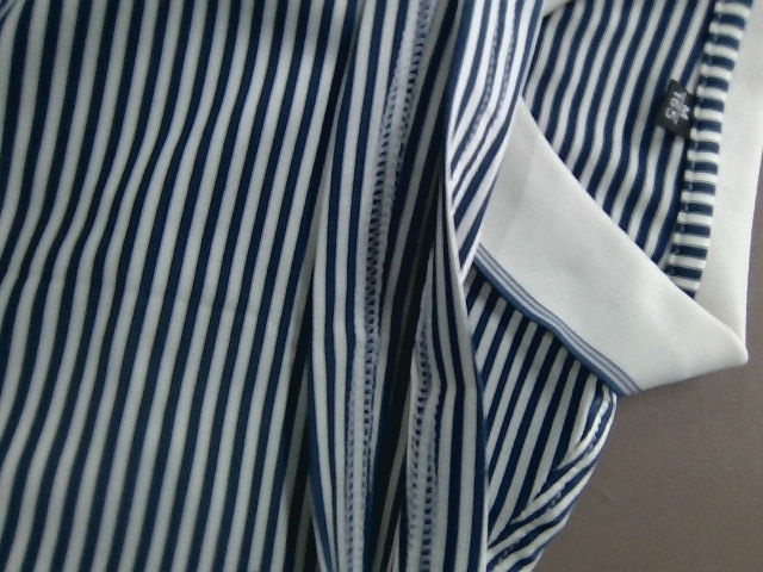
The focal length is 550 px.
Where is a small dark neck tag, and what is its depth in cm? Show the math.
Location: (674, 113)
Edge pixels: (670, 130), (686, 90)
Apparent size = sqrt((686 - 670)^2 + (130 - 90)^2) = 43 px
Real size: about 1.5 cm
Distance = focal length * real size / apparent size = 550 * 1.5 / 43 = 19.2 cm
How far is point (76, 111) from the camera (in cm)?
14.5
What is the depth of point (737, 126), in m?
0.184
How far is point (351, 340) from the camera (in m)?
0.154
